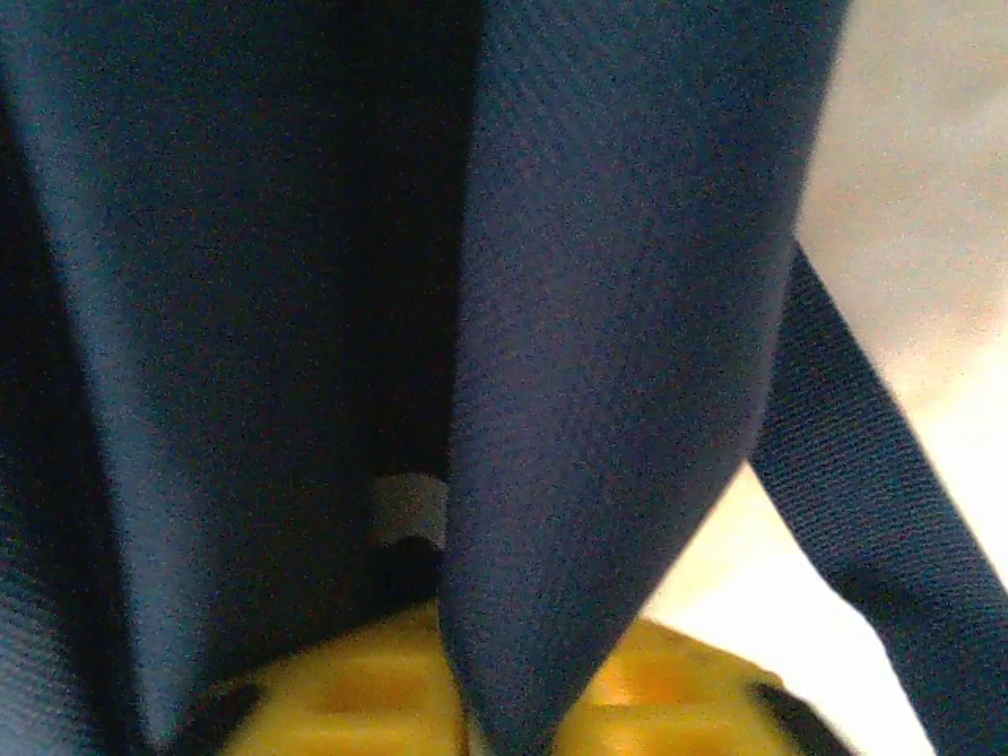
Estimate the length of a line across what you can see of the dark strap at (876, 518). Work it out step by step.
Physical span ≈ 2.3 cm
Edges: (812, 558), (937, 482)
Apparent span = √((937 − 812)² + (558 − 482)²) = 146 px
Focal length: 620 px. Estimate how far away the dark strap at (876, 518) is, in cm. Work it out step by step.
Distance = focal length × physical span ÷ apparent span = 620 × 2.3 ÷ 146 = 9.8 cm
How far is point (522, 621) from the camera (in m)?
0.062
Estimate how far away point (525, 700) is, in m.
0.064
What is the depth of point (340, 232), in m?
0.073
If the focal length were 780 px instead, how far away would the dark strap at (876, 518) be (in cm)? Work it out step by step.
Distance = focal length × physical span ÷ apparent span = 780 × 2.3 ÷ 146 = 12.3 cm
